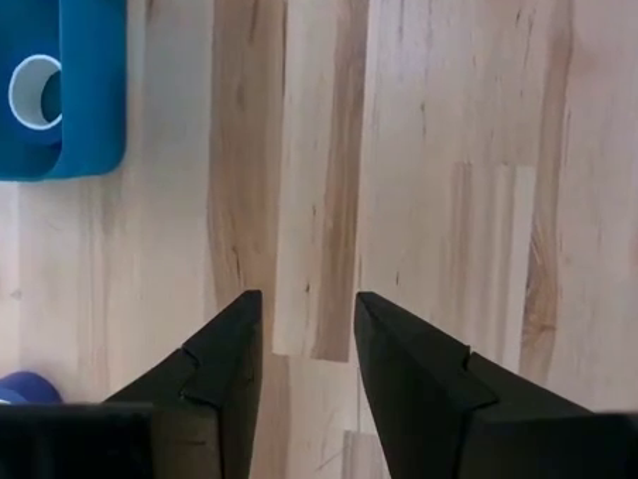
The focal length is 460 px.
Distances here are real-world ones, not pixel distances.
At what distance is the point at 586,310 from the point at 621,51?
126 millimetres

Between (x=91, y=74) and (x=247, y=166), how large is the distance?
97mm

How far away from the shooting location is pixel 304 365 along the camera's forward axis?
266 mm

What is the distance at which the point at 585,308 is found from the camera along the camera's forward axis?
0.244 m

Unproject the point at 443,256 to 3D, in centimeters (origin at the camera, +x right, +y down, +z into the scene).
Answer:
(6.5, 0.9, 25.1)

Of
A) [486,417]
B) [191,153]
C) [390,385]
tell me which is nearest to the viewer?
[486,417]

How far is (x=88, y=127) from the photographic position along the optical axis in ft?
0.753

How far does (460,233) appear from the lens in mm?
249

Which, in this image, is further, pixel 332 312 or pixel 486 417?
pixel 332 312

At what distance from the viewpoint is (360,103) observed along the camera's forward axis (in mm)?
252

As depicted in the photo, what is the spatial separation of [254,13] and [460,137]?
13.3 cm

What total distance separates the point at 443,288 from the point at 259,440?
14.1 centimetres

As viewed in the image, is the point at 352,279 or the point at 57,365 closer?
the point at 352,279

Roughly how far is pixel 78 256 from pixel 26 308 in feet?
0.184

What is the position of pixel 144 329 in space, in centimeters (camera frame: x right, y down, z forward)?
(-11.0, 5.7, 27.8)

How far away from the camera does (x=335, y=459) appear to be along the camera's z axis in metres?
0.267

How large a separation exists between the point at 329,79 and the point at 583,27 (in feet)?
0.407

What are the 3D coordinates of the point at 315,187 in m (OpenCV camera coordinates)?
(-0.003, -0.029, 0.258)

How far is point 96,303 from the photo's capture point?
0.282 meters

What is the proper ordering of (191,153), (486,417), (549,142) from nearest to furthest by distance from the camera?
(486,417) < (549,142) < (191,153)

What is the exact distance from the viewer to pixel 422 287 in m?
0.254

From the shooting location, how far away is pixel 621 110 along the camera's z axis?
0.773 feet
